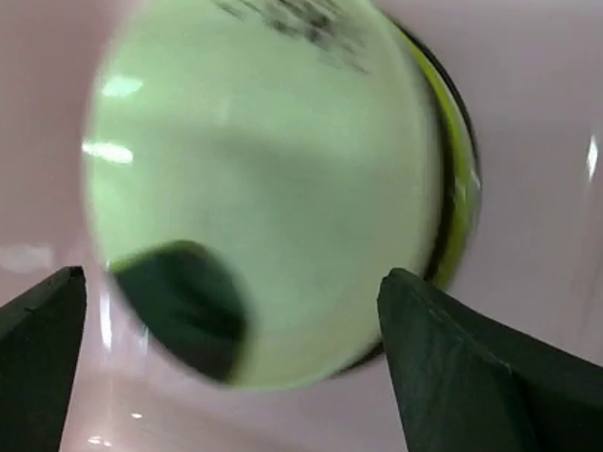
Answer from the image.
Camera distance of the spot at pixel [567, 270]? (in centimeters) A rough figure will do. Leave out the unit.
24
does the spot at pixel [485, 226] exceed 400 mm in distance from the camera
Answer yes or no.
no
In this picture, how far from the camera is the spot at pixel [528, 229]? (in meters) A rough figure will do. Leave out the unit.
0.24
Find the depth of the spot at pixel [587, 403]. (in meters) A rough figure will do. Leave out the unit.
0.07
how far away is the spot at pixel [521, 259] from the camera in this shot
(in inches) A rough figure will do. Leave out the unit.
10
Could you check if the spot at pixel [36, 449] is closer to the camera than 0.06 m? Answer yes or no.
no
